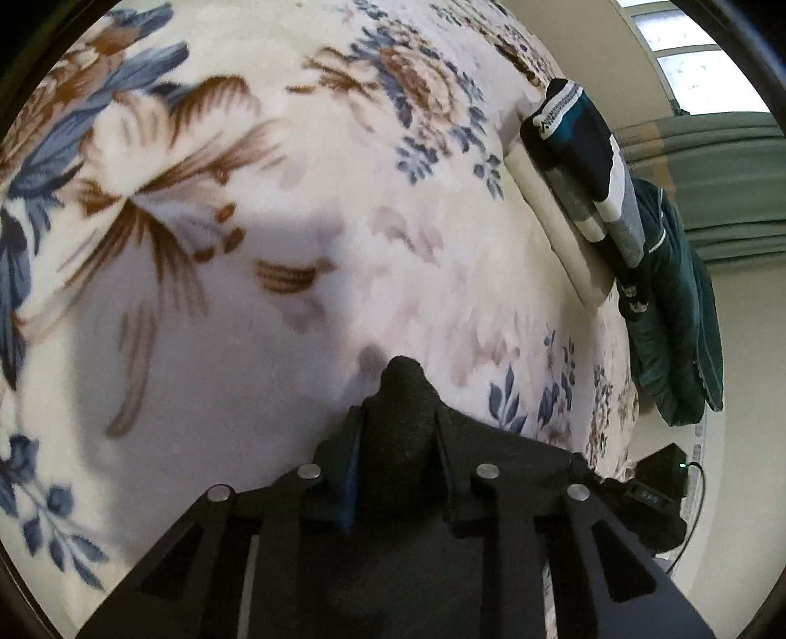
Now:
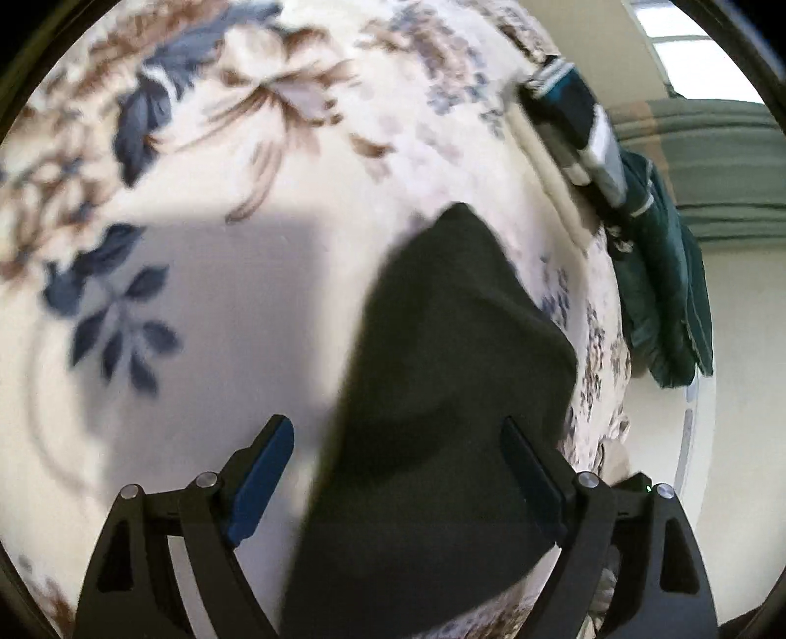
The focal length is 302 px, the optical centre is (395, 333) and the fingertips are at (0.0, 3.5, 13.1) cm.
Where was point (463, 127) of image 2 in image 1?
[449, 193]
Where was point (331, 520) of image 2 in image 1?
out of view
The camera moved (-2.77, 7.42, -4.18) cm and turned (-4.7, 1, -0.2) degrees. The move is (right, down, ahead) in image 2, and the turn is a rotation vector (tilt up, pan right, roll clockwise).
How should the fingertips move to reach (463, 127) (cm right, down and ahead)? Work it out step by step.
Match in image 1: (449, 193)
Lens distortion: too large to triangulate
Depth by eye ~ 21.2 cm
Right of the camera ~ 5.9 cm
Down from the camera ~ -17.9 cm
From the fingertips = (right, down, depth) - fingertips = (5.9, -17.9, 21.2) - (0.0, 3.5, 13.1) = (5.9, -21.4, 8.1) cm
Is that point where the fingertips would close? no
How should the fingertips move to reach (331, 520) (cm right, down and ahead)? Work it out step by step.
Match in image 1: out of view, so can't triangulate
Depth by eye ~ 12.6 cm
Right of the camera ~ -3.2 cm
Down from the camera ~ 9.3 cm
From the fingertips = (right, down, depth) - fingertips = (-3.2, 9.3, 12.6) - (0.0, 3.5, 13.1) = (-3.2, 5.8, -0.5) cm
Is that point where the fingertips would close? no
